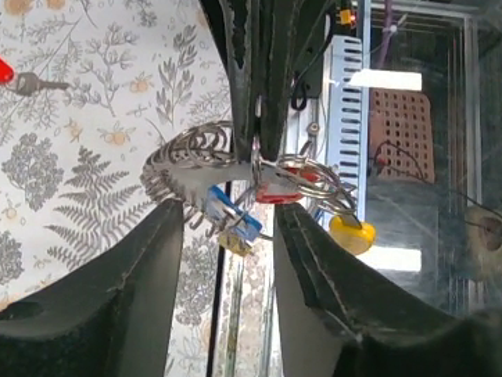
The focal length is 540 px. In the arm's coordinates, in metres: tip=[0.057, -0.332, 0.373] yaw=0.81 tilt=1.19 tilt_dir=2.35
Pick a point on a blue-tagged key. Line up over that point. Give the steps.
Blue-tagged key: pixel (217, 207)
Where the gripper would land: (219, 229)
Offset right in the picture ≈ -0.001 m
Offset up in the picture ≈ 0.007 m
Picture right, in the arm's axes = (cos(yaw), sin(yaw)) = (cos(0.81), sin(0.81)) = (0.689, 0.724)
Picture up, in the arm's axes = (-sin(yaw), cos(yaw)) = (-0.724, 0.689)
Move = offset right × picture right + offset up × picture up = -0.001 × (0.689, 0.724) + 0.007 × (-0.724, 0.689) = (-0.006, 0.004) m
New position = tip + move = (0.057, -0.332) + (-0.006, 0.004) = (0.051, -0.328) m
Length of the move = √((-0.006)² + 0.004²) = 0.007 m
Already lined up (within 0.02 m)? 0.007 < 0.02, so yes
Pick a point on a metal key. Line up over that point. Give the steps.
Metal key: pixel (27, 85)
Where the gripper would land: (219, 229)
Offset right in the picture ≈ -0.181 m
Offset up in the picture ≈ 0.193 m
Picture right, in the arm's axes = (cos(yaw), sin(yaw)) = (cos(0.81), sin(0.81)) = (0.689, 0.724)
Picture up, in the arm's axes = (-sin(yaw), cos(yaw)) = (-0.724, 0.689)
Move = offset right × picture right + offset up × picture up = -0.181 × (0.689, 0.724) + 0.193 × (-0.724, 0.689) = (-0.264, 0.002) m
New position = tip + move = (0.057, -0.332) + (-0.264, 0.002) = (-0.207, -0.330) m
Length of the move = √((-0.264)² + 0.002²) = 0.264 m
Already lined up (within 0.02 m)? 0.264 ≥ 0.02, so no
